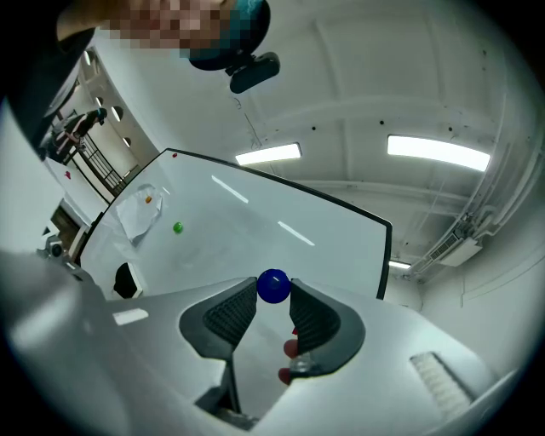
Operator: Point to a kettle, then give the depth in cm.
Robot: I'd need a view that shows the kettle, and this one doesn't.
Operator: I'm trying to figure out if the blue magnet or the surface at <306, 134> is closer to the camera. Which?
Robot: the blue magnet
